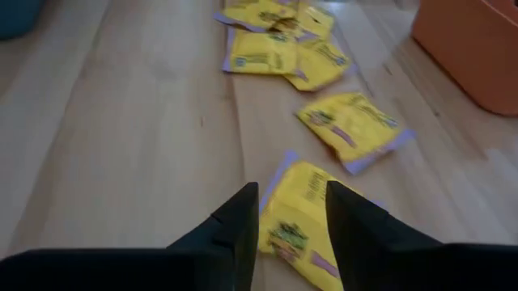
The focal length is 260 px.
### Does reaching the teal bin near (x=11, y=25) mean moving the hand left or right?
For the teal bin near (x=11, y=25), it's left.

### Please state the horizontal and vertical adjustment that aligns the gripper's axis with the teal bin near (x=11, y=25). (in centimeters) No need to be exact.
Go 24 centimeters left and 8 centimeters up.

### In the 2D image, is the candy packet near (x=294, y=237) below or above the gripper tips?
The candy packet near (x=294, y=237) appears below the gripper tips in the 2D image.

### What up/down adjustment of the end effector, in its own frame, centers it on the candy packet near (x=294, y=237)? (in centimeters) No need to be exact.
Move the gripper 5 centimeters down.

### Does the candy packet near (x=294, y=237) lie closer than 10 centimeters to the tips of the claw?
Yes

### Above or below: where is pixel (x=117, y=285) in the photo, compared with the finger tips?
In the photo, pixel (x=117, y=285) is below the finger tips.

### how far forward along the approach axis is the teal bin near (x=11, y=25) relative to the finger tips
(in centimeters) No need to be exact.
17 centimeters in the pointing direction.

